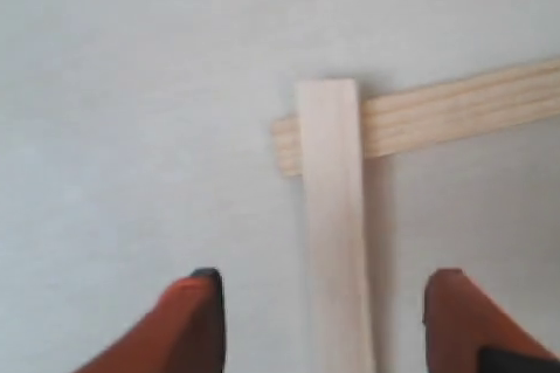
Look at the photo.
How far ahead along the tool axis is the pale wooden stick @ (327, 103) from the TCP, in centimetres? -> 9.2
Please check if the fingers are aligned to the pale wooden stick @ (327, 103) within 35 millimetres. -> yes
